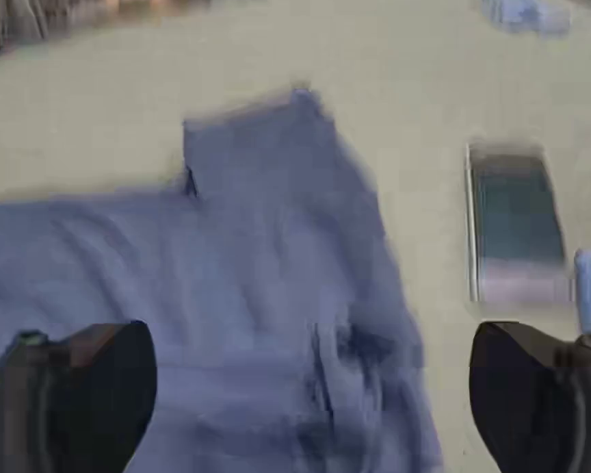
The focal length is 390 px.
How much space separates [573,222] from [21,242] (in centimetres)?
54.0

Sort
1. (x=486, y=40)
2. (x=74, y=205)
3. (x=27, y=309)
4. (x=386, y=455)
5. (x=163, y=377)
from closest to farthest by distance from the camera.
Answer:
(x=386, y=455) < (x=163, y=377) < (x=27, y=309) < (x=74, y=205) < (x=486, y=40)

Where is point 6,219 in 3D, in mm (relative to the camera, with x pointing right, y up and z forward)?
(-348, 1, 390)

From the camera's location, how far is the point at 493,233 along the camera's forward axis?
28.6 centimetres

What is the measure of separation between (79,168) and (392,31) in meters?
0.526

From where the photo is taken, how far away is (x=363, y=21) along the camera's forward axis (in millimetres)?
620

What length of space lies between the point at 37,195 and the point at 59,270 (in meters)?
0.143

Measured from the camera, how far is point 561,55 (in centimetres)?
44.7

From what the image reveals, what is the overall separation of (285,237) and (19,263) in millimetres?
283

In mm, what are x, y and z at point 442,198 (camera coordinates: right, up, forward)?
(129, 30, 324)

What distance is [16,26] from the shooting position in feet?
10.710

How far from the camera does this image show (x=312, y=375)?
0.805 feet

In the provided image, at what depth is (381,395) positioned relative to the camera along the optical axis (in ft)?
0.747

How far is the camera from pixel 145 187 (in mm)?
397

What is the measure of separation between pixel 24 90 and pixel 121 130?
1.445ft

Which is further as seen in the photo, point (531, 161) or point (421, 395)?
point (531, 161)

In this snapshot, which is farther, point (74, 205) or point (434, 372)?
point (74, 205)

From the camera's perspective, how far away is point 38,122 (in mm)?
551

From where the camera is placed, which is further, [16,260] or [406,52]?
[406,52]

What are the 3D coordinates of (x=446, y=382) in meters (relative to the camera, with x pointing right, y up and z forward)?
(0.094, -0.098, 0.231)

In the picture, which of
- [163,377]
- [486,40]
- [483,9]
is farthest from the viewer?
[483,9]

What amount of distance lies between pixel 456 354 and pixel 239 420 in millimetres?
144

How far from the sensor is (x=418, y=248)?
298 millimetres
